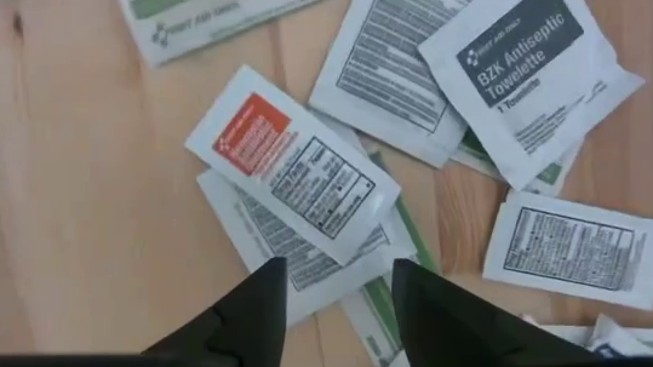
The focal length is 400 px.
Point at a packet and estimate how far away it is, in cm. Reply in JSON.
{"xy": [530, 75], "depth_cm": 12.2}
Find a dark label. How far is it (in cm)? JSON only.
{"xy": [538, 29], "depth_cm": 12.1}
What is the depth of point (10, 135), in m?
0.12
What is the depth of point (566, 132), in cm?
12.5
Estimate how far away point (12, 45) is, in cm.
11.5
